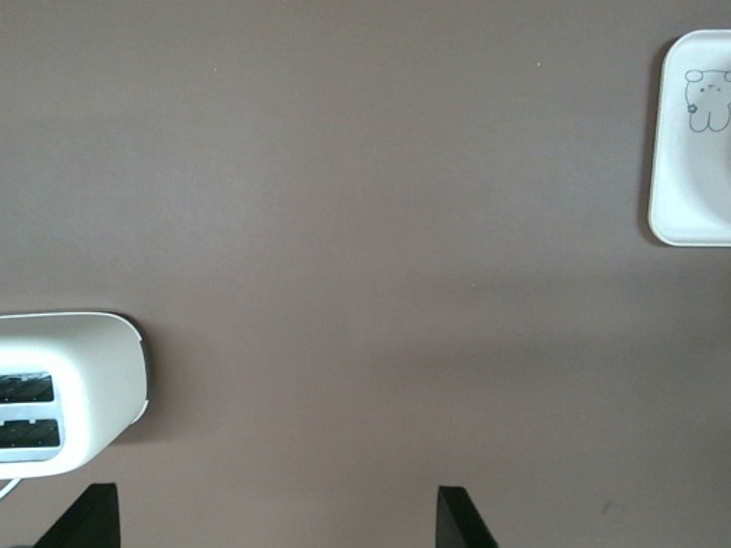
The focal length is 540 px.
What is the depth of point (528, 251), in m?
0.60
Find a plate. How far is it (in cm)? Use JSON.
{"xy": [702, 179], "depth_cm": 58.3}
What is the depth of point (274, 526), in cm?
65.2
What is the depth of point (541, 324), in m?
0.61
